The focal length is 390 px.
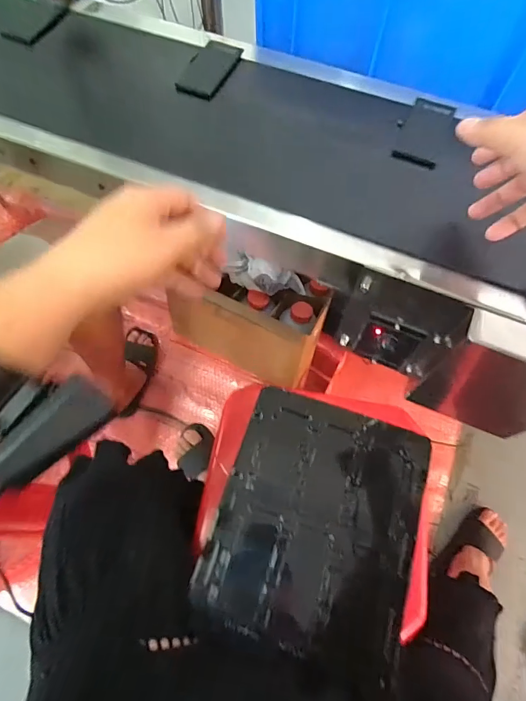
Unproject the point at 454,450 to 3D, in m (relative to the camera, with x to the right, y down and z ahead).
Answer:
(0.497, 0.258, 1.017)

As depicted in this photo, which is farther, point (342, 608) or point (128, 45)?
point (128, 45)

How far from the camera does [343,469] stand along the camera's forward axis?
1.537 feet

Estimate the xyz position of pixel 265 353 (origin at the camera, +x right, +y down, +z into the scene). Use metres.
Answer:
(0.007, 0.008, 0.945)

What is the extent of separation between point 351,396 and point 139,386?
55.8 centimetres

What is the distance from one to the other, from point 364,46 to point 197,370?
78.0cm

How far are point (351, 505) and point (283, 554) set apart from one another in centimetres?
9.4

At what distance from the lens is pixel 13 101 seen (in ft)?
2.703

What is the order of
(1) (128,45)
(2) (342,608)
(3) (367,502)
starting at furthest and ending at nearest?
(1) (128,45)
(3) (367,502)
(2) (342,608)

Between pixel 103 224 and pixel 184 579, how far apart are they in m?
0.372

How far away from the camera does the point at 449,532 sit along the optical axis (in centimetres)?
96.8

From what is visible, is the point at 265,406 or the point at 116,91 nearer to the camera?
the point at 265,406

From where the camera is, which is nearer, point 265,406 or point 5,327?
point 5,327

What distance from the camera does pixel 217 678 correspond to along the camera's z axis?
1.202ft

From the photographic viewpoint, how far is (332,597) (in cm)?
41.0

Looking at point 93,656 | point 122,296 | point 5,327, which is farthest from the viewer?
point 93,656

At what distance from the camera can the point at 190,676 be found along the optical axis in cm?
36.4

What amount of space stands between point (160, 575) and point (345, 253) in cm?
37.1

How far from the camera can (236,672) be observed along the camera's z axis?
372 millimetres

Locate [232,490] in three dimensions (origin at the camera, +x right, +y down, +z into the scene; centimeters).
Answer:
(-3.6, 16.2, 45.4)

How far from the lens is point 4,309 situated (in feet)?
0.634

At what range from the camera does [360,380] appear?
1047 millimetres

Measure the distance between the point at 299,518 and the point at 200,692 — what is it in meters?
0.180
